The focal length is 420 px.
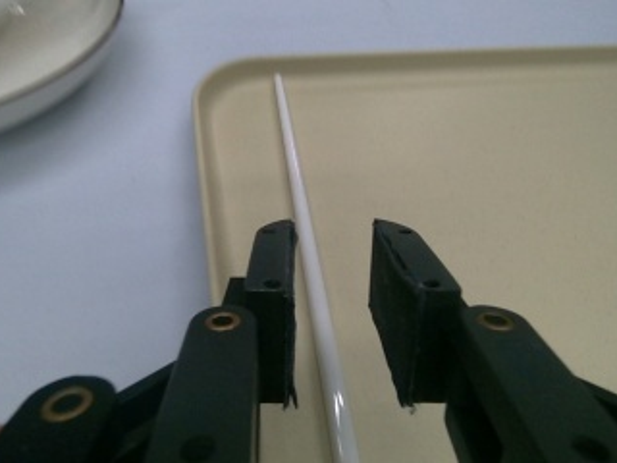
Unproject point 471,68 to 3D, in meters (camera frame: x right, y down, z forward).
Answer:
(0.092, -0.093, 0.241)

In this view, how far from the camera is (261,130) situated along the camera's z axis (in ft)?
0.633

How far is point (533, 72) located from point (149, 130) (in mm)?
218

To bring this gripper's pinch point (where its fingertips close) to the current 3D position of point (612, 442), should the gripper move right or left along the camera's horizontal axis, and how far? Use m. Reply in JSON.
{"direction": "right", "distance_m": 0.029}

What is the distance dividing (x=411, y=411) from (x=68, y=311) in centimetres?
11.4

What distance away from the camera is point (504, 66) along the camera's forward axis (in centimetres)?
24.6

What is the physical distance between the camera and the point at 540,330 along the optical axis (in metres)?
0.151

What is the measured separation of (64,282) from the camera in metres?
0.140

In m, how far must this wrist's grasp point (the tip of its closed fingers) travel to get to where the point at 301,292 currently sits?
0.037

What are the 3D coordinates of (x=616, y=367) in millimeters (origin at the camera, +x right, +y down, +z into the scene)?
(104, 46, 146)

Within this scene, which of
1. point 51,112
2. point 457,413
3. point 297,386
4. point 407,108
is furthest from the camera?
point 407,108

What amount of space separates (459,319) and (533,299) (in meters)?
0.104

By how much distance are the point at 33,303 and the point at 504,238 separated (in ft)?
0.579

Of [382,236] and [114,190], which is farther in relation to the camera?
[114,190]

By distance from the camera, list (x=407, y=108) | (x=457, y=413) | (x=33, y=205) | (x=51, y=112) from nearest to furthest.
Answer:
(x=457, y=413), (x=33, y=205), (x=51, y=112), (x=407, y=108)

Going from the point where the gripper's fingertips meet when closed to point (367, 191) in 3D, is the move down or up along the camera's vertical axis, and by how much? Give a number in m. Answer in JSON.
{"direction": "up", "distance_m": 0.024}

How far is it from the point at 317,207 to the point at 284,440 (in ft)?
0.286

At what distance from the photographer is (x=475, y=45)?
0.265 metres

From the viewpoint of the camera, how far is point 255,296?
0.074 metres

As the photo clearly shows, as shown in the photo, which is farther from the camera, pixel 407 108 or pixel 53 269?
pixel 407 108

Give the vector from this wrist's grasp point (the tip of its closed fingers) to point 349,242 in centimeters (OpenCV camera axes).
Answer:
(1.1, -0.3, 4.9)

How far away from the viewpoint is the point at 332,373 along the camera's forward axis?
5.18 inches

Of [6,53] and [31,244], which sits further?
[6,53]

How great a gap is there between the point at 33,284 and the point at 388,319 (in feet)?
0.398

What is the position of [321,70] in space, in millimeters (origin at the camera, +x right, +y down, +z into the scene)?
(6, -84, 220)

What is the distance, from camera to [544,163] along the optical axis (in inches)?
8.04

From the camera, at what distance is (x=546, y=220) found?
18.2cm
